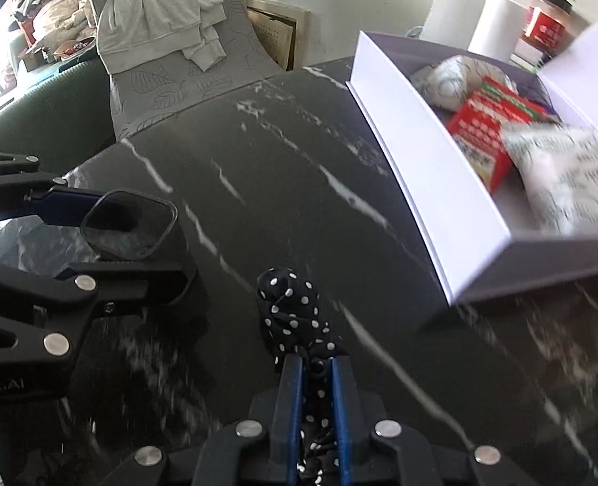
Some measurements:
Camera distance of pixel x=292, y=466 in inches? Tell me briefly.

The range from the camera to pixel x=292, y=466 is 2.6 inches.

From this vantage point, how far off is pixel x=51, y=270 in inches? Use a full sentence.

In this image, the depth of pixel x=51, y=270 is roughly 6.2 inches.

Give me the depth of pixel x=254, y=8. (in inches) Tell me briefly.

Looking through the camera, pixel x=254, y=8 is about 33.4 inches away.

Estimate the distance from the camera to pixel x=113, y=442. (in inches) Use a full sentence.

The estimated depth of pixel x=113, y=442 from the camera is 4.3 inches.

Where along the depth axis is pixel x=455, y=472, counting from the camera in inches? Tell me briefly.

The camera sees pixel x=455, y=472 at a depth of 2.2 inches.

I need to know: is pixel x=387, y=335 nearer the camera than pixel x=367, y=435 is? (yes/no)

no

